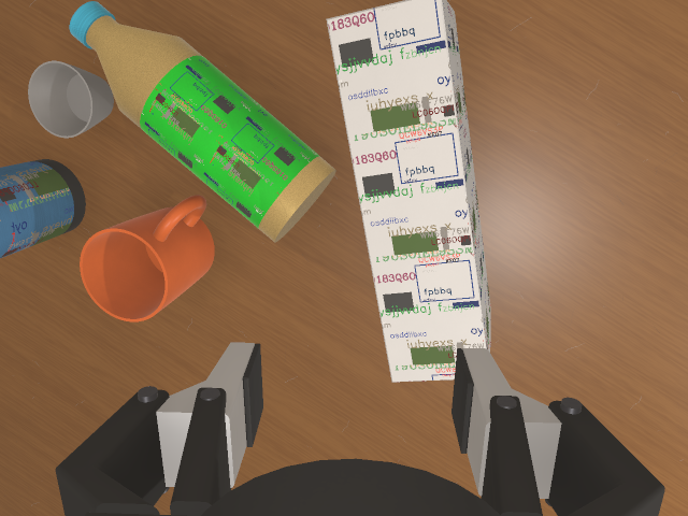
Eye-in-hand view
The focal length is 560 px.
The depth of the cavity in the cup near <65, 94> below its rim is 3 centimeters.
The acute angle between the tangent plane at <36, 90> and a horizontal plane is 78 degrees.
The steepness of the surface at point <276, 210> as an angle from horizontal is 3 degrees.
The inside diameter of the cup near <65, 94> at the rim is 5 centimeters.
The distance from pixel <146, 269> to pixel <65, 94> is 16 centimeters.
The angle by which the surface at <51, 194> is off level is 90 degrees.
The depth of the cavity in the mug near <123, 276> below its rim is 8 centimeters.
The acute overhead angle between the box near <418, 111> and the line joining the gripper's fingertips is 79 degrees.
